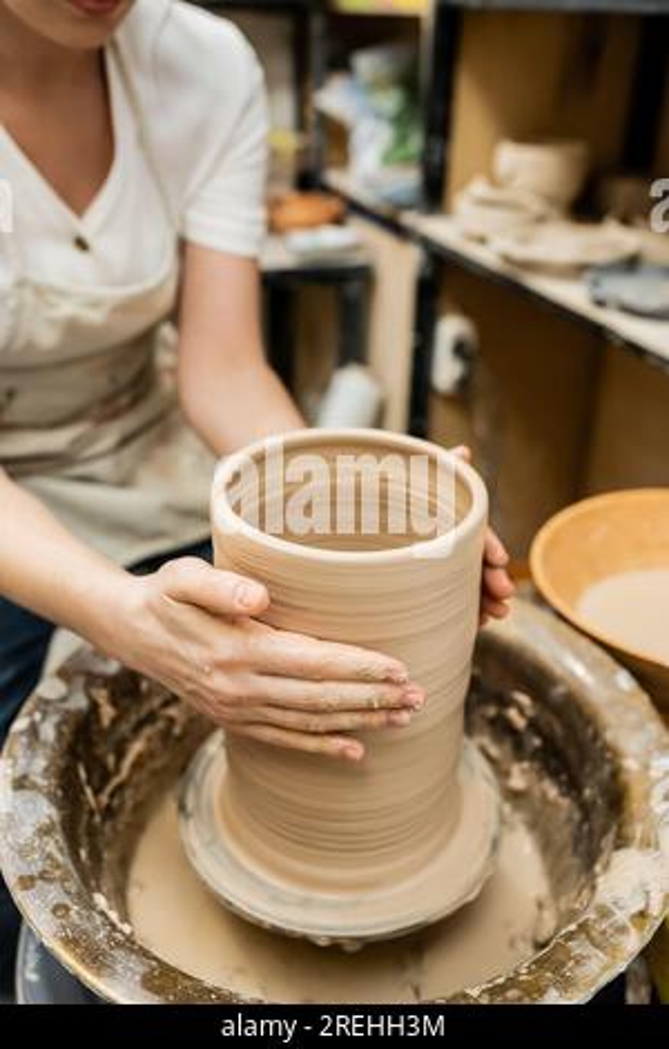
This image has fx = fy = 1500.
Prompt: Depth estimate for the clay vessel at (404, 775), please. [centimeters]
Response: Roughly 93.6 centimeters

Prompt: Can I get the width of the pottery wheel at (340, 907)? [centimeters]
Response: Roughly 19.5 centimeters

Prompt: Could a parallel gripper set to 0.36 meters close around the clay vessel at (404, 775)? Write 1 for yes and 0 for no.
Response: 1

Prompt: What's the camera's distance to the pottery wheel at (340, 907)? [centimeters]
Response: Roughly 95.3 centimeters

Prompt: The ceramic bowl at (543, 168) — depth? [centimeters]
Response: Roughly 160.7 centimeters

